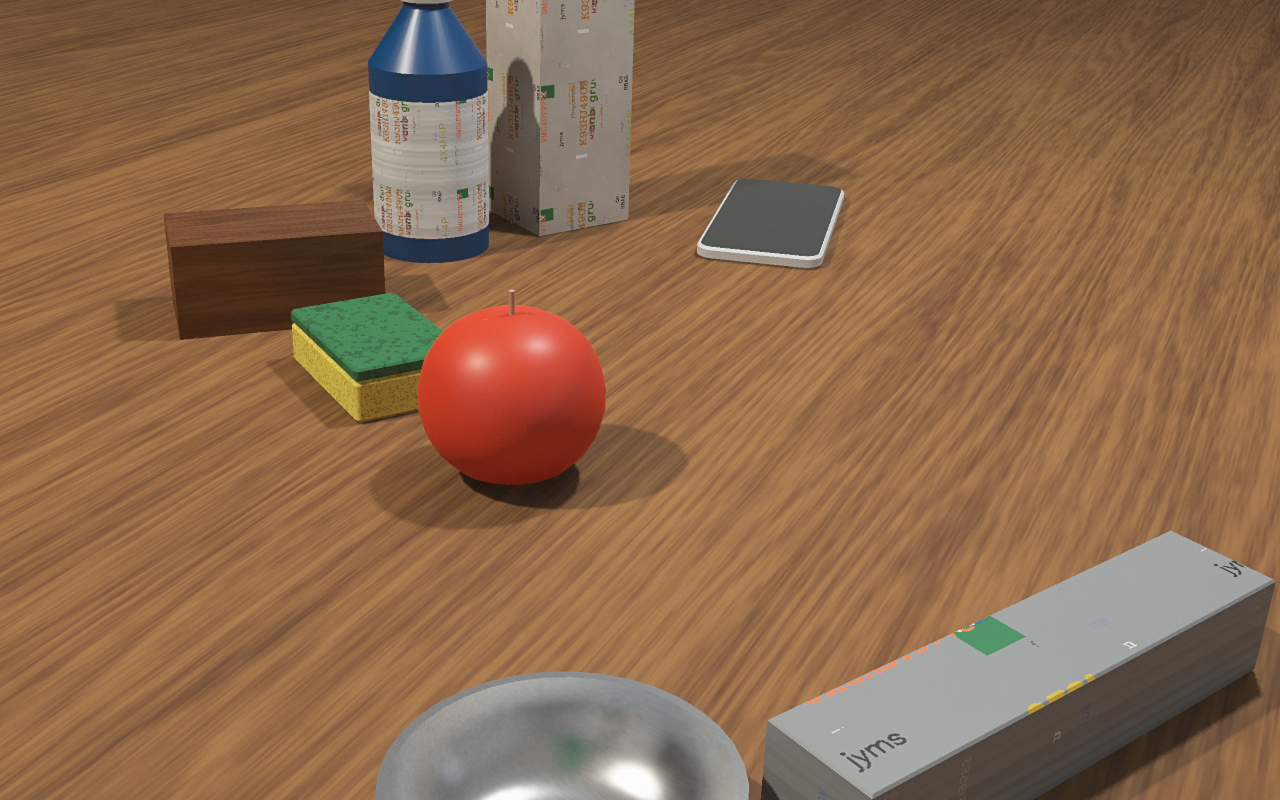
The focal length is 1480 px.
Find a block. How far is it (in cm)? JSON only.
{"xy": [269, 264], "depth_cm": 75.2}
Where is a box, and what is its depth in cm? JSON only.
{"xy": [1030, 685], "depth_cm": 43.8}
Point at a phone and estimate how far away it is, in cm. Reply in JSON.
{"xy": [773, 224], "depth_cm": 93.2}
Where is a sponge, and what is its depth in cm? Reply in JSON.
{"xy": [365, 352], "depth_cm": 67.6}
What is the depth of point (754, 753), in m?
0.463
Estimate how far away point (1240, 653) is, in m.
0.501
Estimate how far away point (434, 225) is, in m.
0.861
